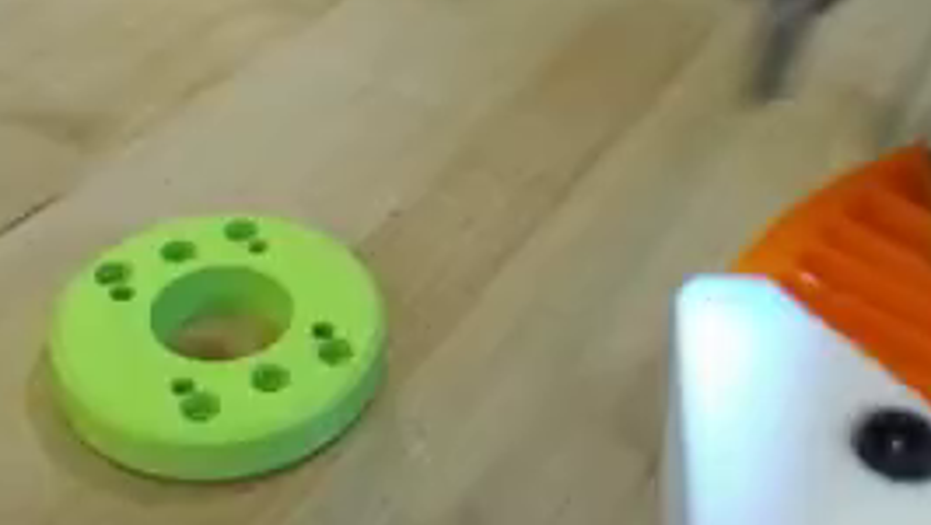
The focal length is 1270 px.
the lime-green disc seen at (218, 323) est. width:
8.7 cm
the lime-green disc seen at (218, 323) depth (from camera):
37.2 cm
